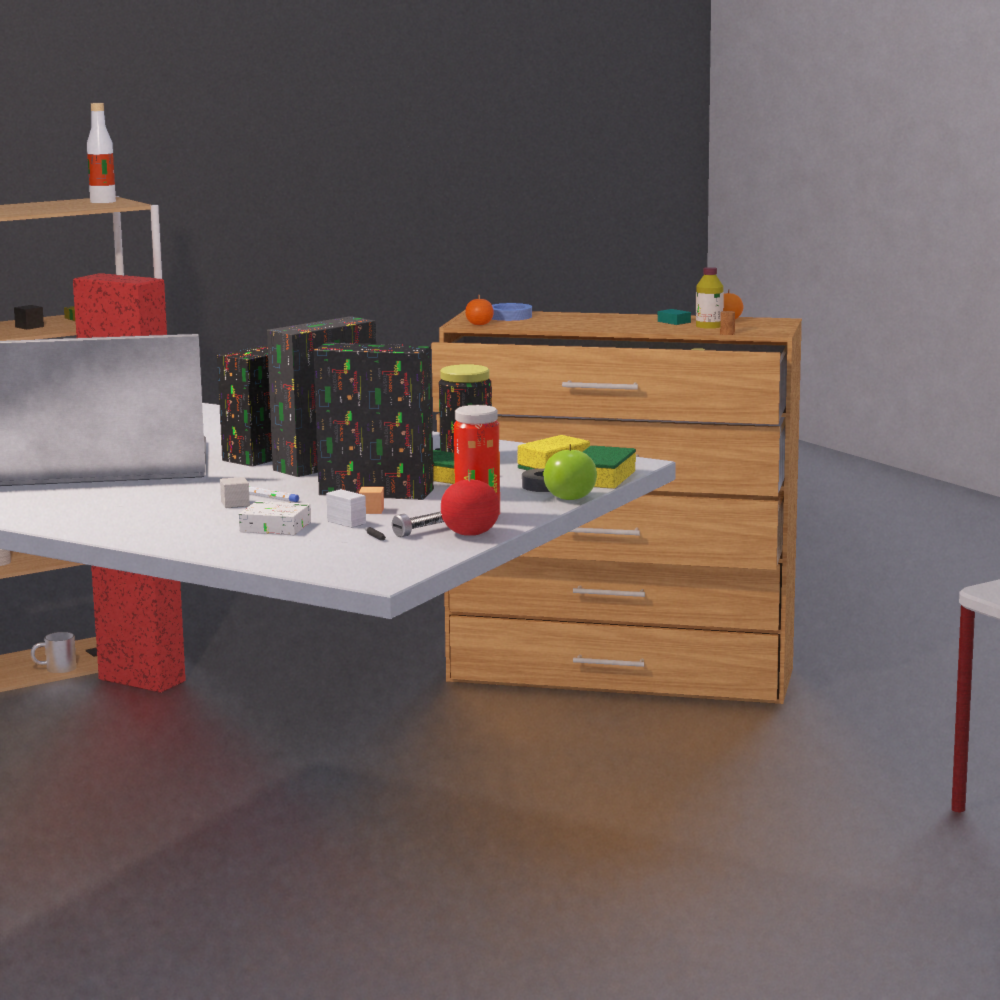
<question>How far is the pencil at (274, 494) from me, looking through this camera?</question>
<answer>Close to 3.0 m.</answer>
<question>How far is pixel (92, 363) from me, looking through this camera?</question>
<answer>Close to 3.0 m.</answer>
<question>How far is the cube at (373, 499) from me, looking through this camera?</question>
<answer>Close to 2.9 m.</answer>
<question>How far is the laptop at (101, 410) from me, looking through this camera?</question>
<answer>Close to 3.1 m.</answer>
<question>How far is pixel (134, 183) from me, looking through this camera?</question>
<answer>Close to 6.4 m.</answer>
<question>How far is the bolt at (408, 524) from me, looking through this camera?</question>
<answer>Close to 2.8 m.</answer>
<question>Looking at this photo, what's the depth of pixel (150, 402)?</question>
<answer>3.1 m.</answer>
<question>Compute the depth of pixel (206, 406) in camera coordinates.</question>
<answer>Its depth is about 3.6 m.</answer>
